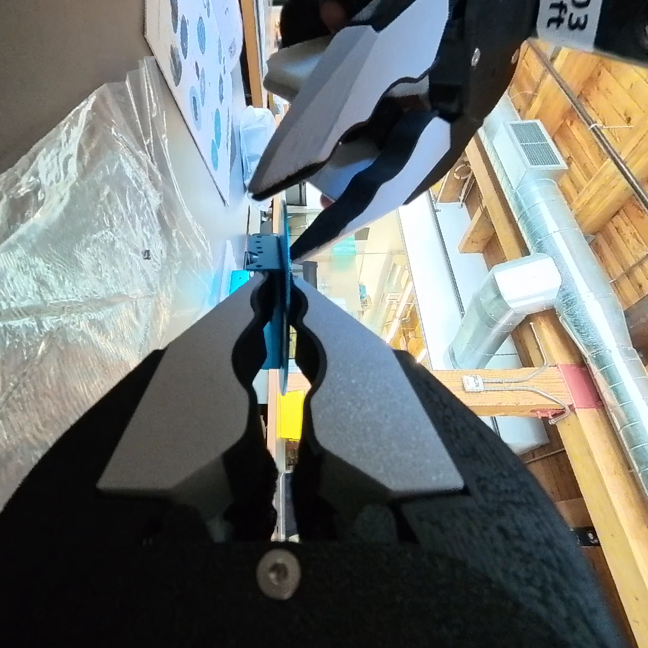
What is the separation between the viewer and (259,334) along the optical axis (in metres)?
0.10

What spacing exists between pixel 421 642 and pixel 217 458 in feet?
0.13

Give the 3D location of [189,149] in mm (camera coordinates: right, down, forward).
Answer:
(-133, -169, 344)

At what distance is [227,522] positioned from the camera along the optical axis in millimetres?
207

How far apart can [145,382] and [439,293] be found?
527.8 cm

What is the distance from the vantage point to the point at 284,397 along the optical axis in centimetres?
161.3

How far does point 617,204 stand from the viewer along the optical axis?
10.541ft

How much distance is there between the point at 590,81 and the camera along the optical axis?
3556 mm

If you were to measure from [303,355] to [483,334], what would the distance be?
374.7cm

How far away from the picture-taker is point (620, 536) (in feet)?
8.25

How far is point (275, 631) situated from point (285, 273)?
3.74 inches

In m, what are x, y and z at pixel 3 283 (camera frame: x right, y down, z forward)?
(-0.112, -0.014, 0.117)

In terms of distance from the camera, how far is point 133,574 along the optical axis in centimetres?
4.7

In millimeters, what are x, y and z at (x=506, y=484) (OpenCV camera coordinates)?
(31, 28, 69)

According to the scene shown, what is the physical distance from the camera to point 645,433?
93.45 inches

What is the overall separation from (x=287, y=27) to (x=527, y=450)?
5265 mm

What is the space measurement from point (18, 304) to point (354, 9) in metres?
0.18

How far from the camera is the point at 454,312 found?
4964mm
